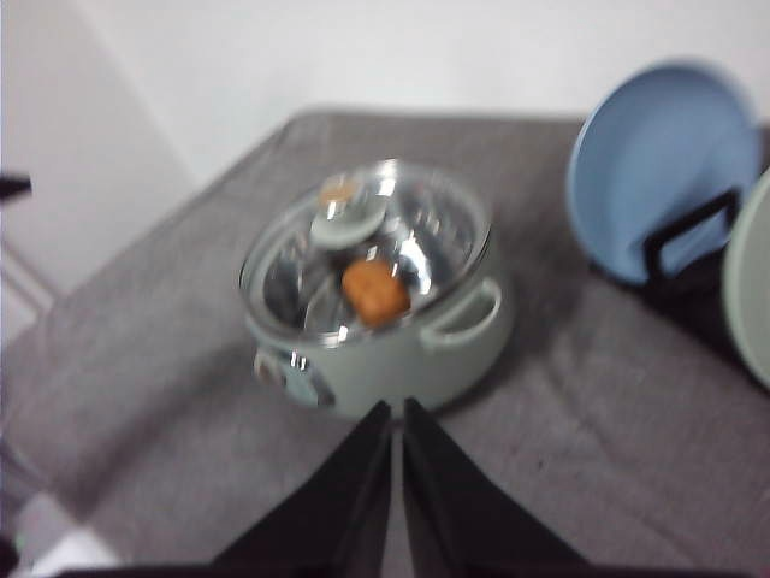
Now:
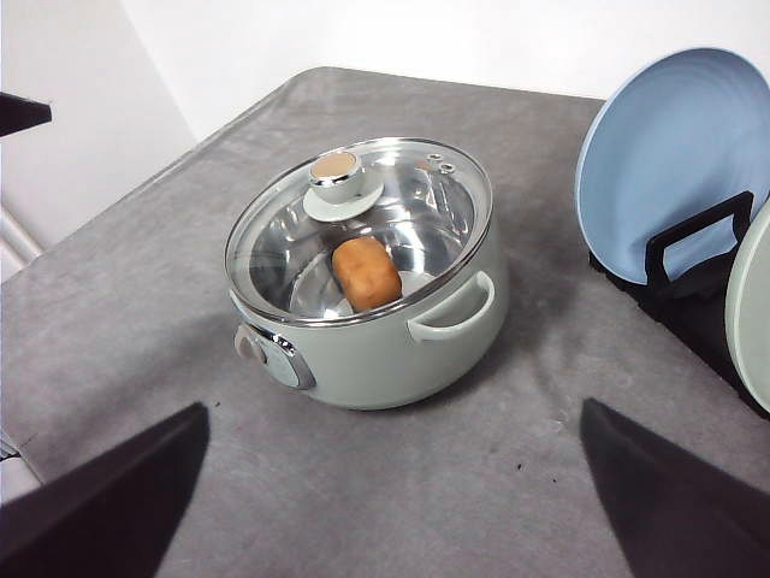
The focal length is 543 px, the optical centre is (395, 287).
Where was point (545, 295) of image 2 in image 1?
[550, 301]
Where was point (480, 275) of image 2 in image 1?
[486, 282]
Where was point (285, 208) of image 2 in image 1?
[295, 237]
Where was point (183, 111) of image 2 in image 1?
[184, 158]
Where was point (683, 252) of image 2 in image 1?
[680, 249]
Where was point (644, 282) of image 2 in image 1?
[645, 280]
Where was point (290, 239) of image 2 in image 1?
[301, 265]
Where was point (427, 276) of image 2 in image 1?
[435, 290]
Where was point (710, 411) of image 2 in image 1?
[720, 397]
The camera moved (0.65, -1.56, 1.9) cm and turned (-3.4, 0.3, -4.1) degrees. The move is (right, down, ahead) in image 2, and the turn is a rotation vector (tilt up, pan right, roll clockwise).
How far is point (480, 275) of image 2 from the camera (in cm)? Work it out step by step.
Match in image 1: (486, 282)
Lens distortion: small
Without the rotation = (486, 282) rotated by (3.4, -0.3, 4.1) degrees = (485, 256)
Shift in y = 256 - 275 = -19 px
Pixels from centre = 256 - 287 = -31 px
Depth = (focal length * move down - pixels from centre * move ahead) / shift = (543 * (-1.56) - (-31) * 1.9) / (-19) = (-847.08 - (-58.9)) / (-19) = -788.18 / (-19) = 41.5 cm
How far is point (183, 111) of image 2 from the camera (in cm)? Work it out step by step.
Match in image 1: (184, 158)
Lens distortion: small
Without the rotation = (184, 158) rotated by (3.4, -0.3, 4.1) degrees = (188, 108)
Shift in x = 188 - 183 = 5 px, too small to triangulate
Estimated depth: about 156.9 cm
